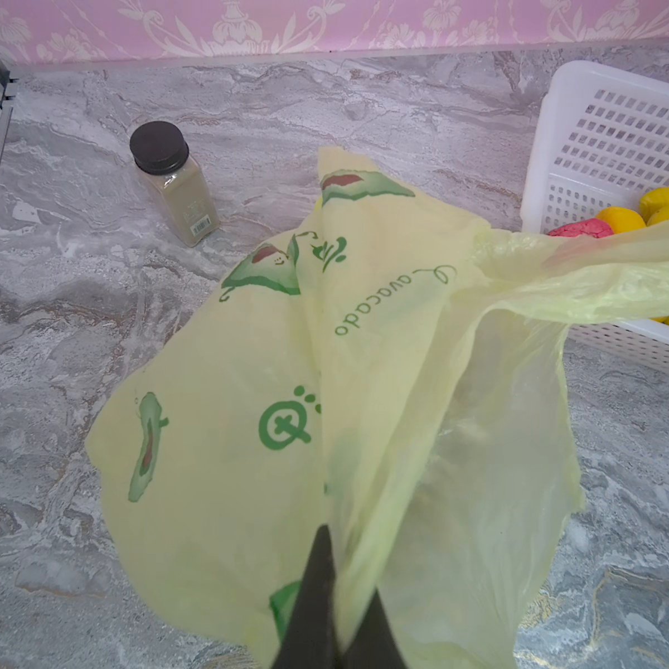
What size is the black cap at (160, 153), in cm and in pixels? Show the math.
Physical span ≈ 4.2 cm
Opposite edges: (149, 122), (168, 173)
Span in pixels = sqrt((168 - 149)^2 + (173 - 122)^2) = 54 px
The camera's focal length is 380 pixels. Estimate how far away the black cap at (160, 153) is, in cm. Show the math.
Depth = focal length * physical span / span in pixels = 380 * 4.2 / 54 = 29.6 cm
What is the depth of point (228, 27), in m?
0.493
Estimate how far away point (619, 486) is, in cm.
33.1
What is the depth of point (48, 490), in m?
0.304
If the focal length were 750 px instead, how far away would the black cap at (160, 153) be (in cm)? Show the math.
Depth = focal length * physical span / span in pixels = 750 * 4.2 / 54 = 58.3 cm
